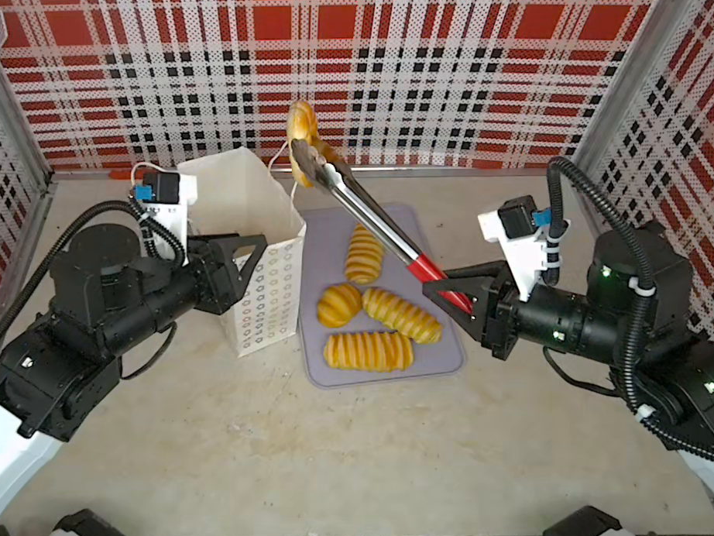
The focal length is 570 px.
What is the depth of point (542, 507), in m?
0.82
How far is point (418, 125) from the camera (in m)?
1.21
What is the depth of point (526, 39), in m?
1.04
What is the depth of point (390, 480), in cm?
83.8
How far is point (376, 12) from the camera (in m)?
1.00
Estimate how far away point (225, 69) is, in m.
1.09
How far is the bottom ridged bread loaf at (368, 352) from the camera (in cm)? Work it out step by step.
Edge pixels: (323, 352), (414, 352)
True size ≈ 14.9 cm
Size in pixels = 414 − 323 = 91 px
Distance = focal length × true size / size in pixels = 570 × 14.9 / 91 = 93.3 cm
